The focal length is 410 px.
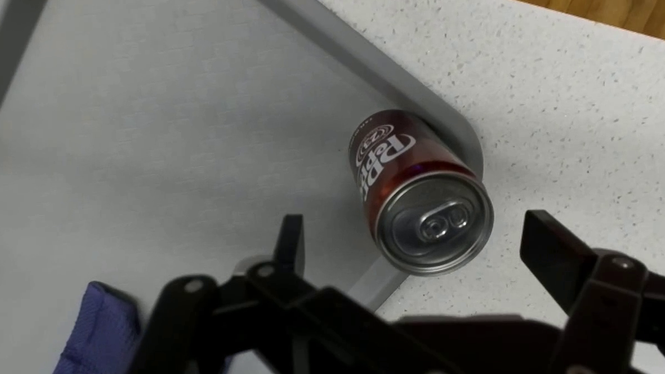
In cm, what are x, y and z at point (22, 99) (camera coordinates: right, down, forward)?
(-19.3, -5.4, 25.6)

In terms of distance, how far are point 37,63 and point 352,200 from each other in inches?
8.50

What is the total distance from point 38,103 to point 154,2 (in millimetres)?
99

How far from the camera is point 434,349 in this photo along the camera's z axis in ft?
0.284

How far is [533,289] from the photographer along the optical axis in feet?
1.124

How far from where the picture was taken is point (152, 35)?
0.247m

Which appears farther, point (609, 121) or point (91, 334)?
point (91, 334)

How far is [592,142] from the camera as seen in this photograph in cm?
28.8

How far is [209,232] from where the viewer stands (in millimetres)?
301

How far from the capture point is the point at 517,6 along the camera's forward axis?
248 millimetres

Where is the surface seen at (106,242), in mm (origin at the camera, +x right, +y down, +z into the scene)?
(-165, 41, 300)

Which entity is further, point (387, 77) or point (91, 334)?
point (91, 334)

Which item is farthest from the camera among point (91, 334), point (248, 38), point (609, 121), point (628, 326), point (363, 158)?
point (91, 334)

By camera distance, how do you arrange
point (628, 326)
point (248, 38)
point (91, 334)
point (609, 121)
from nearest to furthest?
point (628, 326) < point (248, 38) < point (609, 121) < point (91, 334)

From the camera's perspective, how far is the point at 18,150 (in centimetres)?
26.8

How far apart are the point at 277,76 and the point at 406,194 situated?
0.424 feet

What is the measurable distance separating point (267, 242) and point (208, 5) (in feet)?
0.540

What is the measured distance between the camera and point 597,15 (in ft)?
3.255

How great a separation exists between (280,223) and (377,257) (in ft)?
0.267

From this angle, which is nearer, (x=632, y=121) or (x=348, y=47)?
(x=348, y=47)

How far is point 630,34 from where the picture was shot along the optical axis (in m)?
0.258

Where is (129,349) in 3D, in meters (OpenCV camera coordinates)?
(-0.154, 0.124, 0.312)

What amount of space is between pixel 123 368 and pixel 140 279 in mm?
78
